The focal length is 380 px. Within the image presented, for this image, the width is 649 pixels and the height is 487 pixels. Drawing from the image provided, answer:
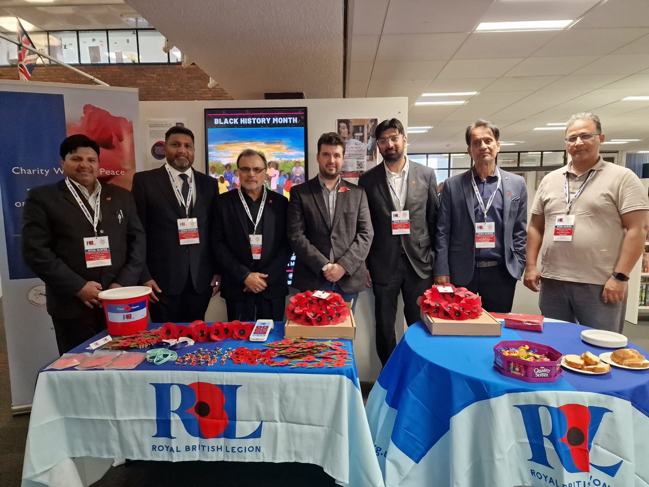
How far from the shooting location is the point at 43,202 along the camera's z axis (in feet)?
7.01

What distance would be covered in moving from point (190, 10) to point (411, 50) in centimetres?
248

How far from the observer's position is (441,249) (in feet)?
8.02

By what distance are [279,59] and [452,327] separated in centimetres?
293

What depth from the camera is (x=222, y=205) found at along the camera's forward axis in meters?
2.51

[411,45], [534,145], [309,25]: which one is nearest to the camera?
[309,25]

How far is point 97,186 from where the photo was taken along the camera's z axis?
7.50ft

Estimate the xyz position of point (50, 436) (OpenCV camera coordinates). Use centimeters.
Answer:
(-107, 76, 149)

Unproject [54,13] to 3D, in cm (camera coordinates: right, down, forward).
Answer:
(-544, -463, 767)

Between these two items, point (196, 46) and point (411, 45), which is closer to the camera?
point (196, 46)

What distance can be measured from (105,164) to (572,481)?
3.17 metres

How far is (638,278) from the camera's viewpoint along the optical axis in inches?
178

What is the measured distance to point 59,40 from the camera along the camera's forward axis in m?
8.77

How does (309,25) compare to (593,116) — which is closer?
(593,116)

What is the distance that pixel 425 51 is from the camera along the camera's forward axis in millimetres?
4184

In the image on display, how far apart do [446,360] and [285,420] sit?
26.6 inches

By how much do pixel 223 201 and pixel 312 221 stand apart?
24.0 inches

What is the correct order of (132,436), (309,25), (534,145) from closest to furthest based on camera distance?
(132,436) < (309,25) < (534,145)

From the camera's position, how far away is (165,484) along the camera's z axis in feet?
6.44

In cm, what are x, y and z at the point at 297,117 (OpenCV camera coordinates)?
(-22, -104, 313)

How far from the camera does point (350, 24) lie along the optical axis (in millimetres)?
3408

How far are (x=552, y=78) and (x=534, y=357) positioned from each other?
5.31 metres

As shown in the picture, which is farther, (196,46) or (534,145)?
(534,145)
